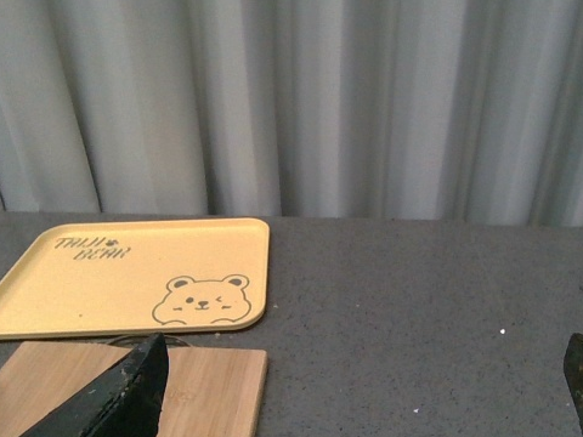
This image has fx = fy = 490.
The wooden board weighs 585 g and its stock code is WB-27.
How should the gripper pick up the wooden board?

Grip it firmly by an edge and keep it level while lifting.

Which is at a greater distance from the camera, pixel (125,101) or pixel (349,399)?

pixel (125,101)

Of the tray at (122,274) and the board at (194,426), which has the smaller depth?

the board

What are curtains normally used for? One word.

Privacy

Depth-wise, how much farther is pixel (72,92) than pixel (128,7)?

approximately 91 mm

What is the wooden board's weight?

The wooden board weighs 585 g.

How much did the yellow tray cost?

I can't tell the yellow tray's price from the photo.

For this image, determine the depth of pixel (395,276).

approximately 569 mm

